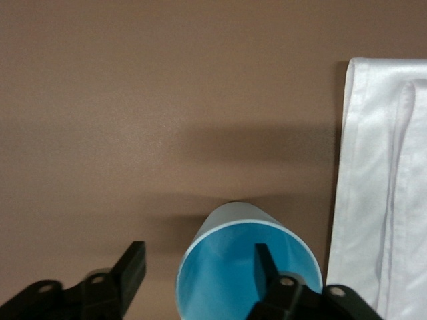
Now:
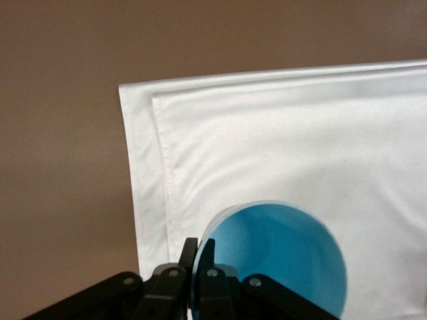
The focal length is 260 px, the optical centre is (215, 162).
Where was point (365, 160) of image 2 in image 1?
out of view
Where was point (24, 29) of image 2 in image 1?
out of view
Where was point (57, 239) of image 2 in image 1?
hidden
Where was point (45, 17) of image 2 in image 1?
out of view
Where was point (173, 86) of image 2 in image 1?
out of view
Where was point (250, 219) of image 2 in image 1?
out of view
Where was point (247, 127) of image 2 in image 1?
out of view
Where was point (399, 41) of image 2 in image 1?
out of view
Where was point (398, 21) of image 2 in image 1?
out of view
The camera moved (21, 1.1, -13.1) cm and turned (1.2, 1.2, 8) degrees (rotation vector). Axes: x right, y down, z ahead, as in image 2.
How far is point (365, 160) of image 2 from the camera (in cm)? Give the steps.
In image 1: out of view, so can't triangulate
Estimated depth ~ 34.8 cm
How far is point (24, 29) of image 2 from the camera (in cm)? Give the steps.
In image 1: out of view, so can't triangulate
Estimated depth ~ 33.1 cm
